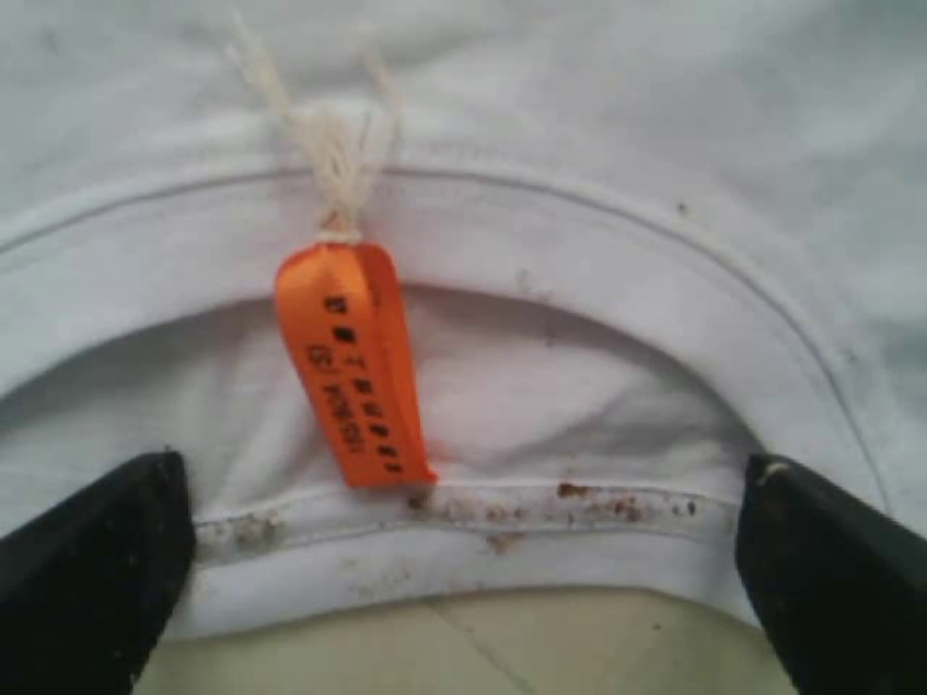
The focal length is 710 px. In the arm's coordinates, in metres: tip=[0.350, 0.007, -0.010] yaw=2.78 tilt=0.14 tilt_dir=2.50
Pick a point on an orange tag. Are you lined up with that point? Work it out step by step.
Orange tag: at (355, 364)
Where the gripper would land: (461, 463)
Error right in the image ≈ -0.018 m
Error up in the image ≈ 0.030 m
Image right, in the arm's axes = (cos(yaw), sin(yaw)) = (cos(2.78), sin(2.78)) = (-0.935, 0.354)
Image up, in the arm's axes = (-sin(yaw), cos(yaw)) = (-0.354, -0.935)
Move = error right × image right + error up × image up = -0.018 × (-0.935, 0.354) + 0.030 × (-0.354, -0.935) = (0.006, -0.034) m
New position = tip + move = (0.350, 0.007) + (0.006, -0.034) = (0.356, -0.027) m
Length of the move = √(0.006² + (-0.034)²) = 0.035 m
Lined up (within 0.02 m)? 0.035 ≥ 0.02, so no
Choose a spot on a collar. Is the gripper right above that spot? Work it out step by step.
Collar: at (580, 246)
Where the gripper would land: (461, 463)
Error right in the image ≈ 0.019 m
Error up in the image ≈ 0.040 m
Image right, in the arm's axes = (cos(yaw), sin(yaw)) = (cos(2.78), sin(2.78)) = (-0.935, 0.354)
Image up, in the arm's axes = (-sin(yaw), cos(yaw)) = (-0.354, -0.935)
Move = error right × image right + error up × image up = 0.019 × (-0.935, 0.354) + 0.040 × (-0.354, -0.935) = (-0.032, -0.031) m
New position = tip + move = (0.350, 0.007) + (-0.032, -0.031) = (0.318, -0.024) m
Length of the move = √((-0.032)² + (-0.031)²) = 0.045 m
Lined up (within 0.02 m)? 0.045 ≥ 0.02, so no
